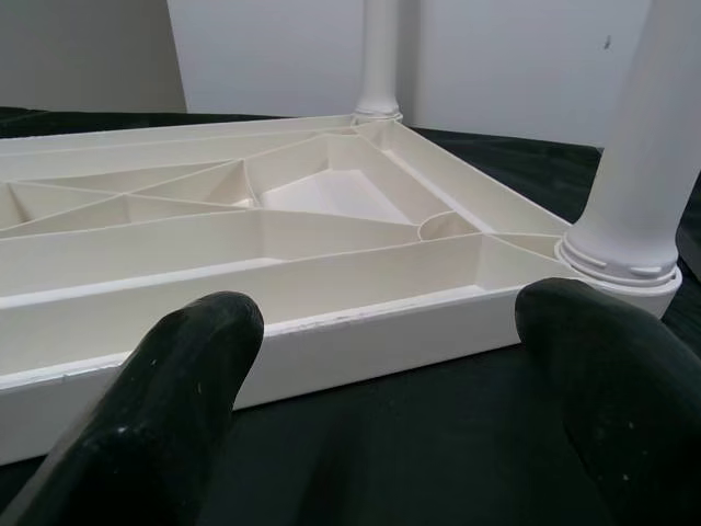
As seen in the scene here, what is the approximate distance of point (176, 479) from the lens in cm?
6.0

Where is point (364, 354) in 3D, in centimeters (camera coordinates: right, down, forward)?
(0.5, 3.7, 16.9)

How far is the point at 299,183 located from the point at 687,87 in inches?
10.74

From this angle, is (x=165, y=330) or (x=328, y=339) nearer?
(x=165, y=330)

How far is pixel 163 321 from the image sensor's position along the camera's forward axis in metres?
0.075

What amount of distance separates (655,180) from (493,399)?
0.102 m

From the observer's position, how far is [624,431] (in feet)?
0.212

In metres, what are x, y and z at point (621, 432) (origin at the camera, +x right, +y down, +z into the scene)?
(0.040, 0.026, 0.065)

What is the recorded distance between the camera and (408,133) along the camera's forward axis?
1.325 ft

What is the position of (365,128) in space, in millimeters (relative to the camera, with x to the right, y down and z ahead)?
(15, -127, 435)

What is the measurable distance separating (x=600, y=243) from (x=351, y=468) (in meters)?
0.133

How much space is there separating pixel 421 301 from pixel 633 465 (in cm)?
10.7

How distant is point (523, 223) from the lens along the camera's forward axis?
0.799 feet

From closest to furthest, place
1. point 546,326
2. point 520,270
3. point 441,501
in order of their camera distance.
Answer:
point 546,326, point 441,501, point 520,270

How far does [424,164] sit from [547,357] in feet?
0.955

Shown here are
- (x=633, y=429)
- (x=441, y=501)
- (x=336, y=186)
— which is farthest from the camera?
(x=336, y=186)

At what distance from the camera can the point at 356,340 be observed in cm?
16.4

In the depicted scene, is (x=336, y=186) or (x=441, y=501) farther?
(x=336, y=186)

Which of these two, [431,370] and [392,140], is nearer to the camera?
[431,370]

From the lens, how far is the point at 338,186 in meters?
0.367

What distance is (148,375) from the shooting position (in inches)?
2.47

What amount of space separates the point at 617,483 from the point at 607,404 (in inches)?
0.44

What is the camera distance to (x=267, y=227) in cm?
24.2
